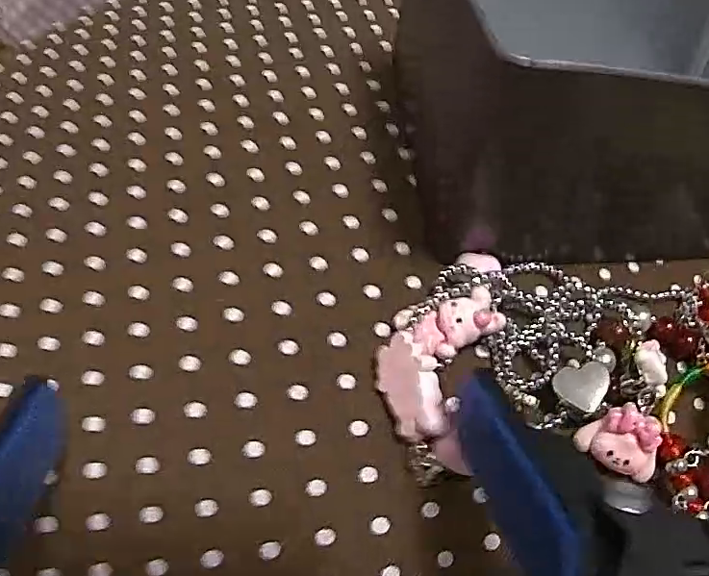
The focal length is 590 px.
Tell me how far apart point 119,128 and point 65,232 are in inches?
1.76

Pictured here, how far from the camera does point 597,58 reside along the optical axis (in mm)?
212

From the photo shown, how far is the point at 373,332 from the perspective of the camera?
146 millimetres

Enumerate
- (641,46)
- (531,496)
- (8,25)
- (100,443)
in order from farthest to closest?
(8,25) > (641,46) > (100,443) > (531,496)

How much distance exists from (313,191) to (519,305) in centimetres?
6.7

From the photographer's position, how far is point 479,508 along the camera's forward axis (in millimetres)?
124

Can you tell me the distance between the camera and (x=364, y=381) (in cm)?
13.9

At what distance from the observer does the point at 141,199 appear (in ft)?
0.53

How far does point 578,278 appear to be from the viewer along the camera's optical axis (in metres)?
0.16

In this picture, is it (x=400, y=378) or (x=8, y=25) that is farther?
(x=8, y=25)

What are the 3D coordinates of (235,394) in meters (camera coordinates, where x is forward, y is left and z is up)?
(0.133, 0.027, -0.025)

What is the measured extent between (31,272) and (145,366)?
0.145 feet

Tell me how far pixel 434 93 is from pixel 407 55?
0.04 metres

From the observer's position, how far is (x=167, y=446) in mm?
123

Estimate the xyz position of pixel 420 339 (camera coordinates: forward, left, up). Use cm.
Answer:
(14.0, -1.6, -1.2)

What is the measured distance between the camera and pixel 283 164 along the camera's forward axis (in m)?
0.17

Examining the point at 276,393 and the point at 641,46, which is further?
the point at 641,46

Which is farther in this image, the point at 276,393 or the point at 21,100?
the point at 21,100

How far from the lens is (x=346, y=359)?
14.1 cm

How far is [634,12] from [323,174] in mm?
140

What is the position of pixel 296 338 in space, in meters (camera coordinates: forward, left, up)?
(0.143, 0.014, -0.012)

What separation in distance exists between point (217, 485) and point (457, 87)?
0.10 meters

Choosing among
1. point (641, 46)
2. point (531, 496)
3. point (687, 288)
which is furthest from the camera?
point (641, 46)
